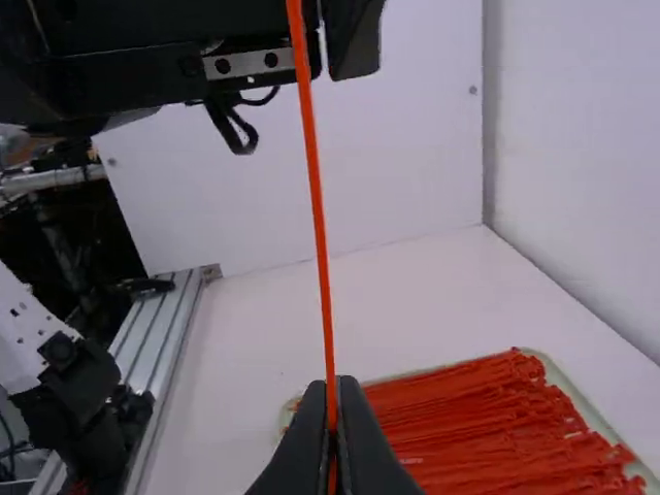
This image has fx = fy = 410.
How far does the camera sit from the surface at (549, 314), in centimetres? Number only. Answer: 64
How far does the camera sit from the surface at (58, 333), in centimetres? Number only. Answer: 40
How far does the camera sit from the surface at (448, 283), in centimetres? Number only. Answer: 76
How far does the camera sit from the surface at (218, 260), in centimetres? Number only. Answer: 89
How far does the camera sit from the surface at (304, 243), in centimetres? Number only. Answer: 90
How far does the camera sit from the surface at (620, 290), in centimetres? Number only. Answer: 59
